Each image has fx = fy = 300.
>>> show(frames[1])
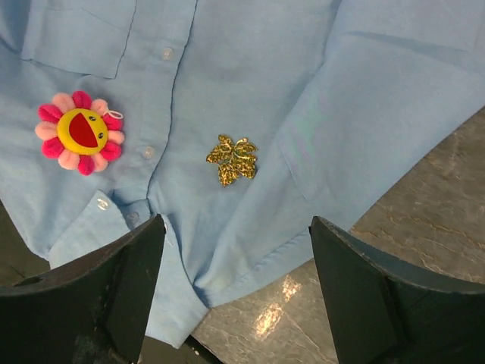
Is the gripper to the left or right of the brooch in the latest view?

right

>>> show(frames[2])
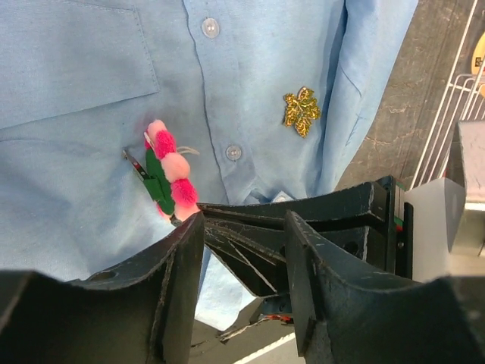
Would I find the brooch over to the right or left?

left

